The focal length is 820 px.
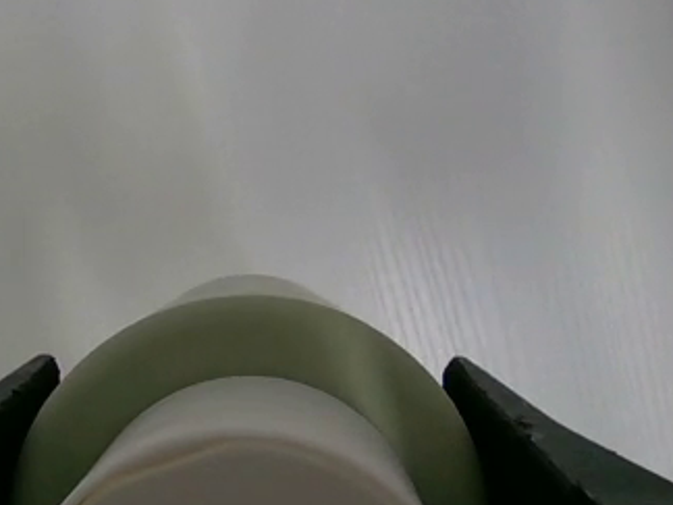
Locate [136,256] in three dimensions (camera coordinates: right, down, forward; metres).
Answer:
(-0.092, 0.002, 0.369)

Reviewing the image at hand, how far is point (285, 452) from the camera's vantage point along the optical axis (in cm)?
8.1

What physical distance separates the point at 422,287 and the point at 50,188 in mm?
178

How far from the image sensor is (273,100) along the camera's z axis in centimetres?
37.4

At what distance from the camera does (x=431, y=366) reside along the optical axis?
38.5 centimetres

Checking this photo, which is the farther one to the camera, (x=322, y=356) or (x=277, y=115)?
(x=277, y=115)

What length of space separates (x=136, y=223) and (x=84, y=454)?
0.272 metres

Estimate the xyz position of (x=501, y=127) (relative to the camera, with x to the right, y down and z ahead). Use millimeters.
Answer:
(76, -58, 385)

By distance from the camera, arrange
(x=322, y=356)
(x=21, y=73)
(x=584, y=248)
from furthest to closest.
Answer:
(x=584, y=248), (x=21, y=73), (x=322, y=356)

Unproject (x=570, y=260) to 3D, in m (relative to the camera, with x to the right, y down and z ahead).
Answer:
(0.109, 0.004, 0.391)

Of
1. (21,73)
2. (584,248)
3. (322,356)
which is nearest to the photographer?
(322,356)

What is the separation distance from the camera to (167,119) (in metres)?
0.369

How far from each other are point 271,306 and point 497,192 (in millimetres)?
290

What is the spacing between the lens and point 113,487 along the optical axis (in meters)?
0.079

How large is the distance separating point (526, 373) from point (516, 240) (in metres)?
0.063

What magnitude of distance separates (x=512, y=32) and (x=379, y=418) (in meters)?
0.311

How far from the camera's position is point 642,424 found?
39.7cm

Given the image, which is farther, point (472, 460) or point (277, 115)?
point (277, 115)

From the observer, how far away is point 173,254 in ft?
1.218

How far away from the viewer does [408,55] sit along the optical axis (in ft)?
1.245

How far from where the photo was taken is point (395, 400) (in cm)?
11.0

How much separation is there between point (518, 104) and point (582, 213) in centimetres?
5.9

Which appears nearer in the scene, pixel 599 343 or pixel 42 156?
pixel 42 156
